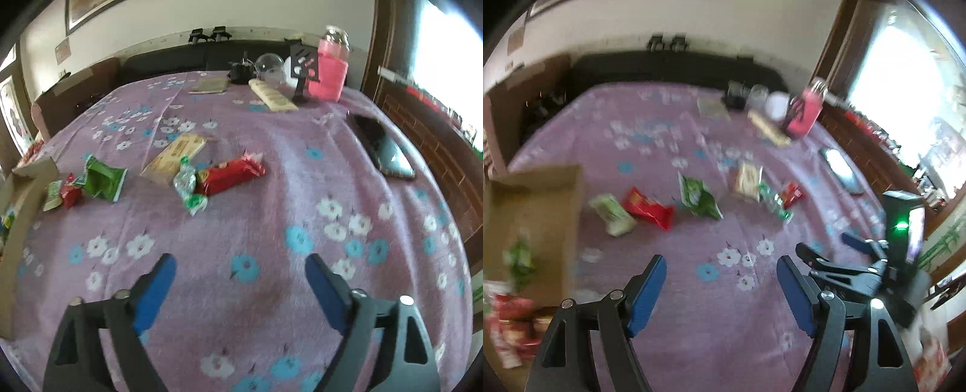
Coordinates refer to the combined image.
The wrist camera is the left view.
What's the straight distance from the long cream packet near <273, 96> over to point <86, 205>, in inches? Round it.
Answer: Roughly 13 inches in a straight line.
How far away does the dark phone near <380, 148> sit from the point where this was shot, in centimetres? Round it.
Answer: 21 centimetres.
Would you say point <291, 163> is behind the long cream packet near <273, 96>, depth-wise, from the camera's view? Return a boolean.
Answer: false
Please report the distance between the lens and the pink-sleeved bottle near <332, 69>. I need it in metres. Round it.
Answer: 0.27 metres, roughly.
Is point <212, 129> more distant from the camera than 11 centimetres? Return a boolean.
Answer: true
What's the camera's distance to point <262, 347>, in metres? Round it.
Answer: 0.09 metres.
